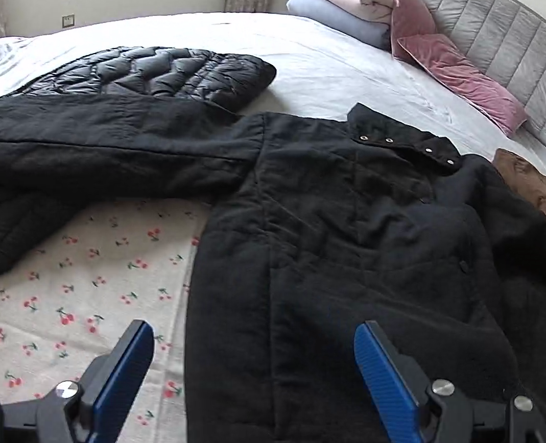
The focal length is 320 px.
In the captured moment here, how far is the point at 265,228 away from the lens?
0.30 metres

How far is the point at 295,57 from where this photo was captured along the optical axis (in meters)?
0.83

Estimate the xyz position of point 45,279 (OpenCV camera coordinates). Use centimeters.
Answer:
(-20.1, 4.7, 22.3)

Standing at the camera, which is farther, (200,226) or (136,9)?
(136,9)

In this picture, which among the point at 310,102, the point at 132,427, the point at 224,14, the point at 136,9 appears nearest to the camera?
the point at 132,427

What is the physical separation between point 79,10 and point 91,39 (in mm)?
936

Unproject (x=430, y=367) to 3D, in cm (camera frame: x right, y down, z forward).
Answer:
(13.7, 12.0, 22.3)

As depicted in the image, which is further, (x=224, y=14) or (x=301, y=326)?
(x=224, y=14)

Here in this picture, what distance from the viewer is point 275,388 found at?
209mm

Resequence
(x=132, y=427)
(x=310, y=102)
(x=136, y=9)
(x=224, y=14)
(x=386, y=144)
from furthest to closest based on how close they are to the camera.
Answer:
(x=136, y=9), (x=224, y=14), (x=310, y=102), (x=386, y=144), (x=132, y=427)

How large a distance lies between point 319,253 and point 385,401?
22.3 cm

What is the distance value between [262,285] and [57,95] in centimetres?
35.4

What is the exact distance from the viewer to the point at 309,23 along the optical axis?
125.4 cm

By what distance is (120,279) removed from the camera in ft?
0.84

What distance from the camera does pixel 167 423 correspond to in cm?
18.3

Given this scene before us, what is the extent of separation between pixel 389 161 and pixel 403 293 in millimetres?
230

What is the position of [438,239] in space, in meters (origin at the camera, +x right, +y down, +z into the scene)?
(0.201, 0.018, 0.345)

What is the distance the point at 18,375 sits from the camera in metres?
0.16

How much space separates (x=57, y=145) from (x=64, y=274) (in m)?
0.13

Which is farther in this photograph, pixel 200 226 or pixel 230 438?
pixel 200 226

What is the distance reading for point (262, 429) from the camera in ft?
0.61

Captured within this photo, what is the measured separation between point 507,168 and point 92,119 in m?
0.89

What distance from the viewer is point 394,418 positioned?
2.87 inches
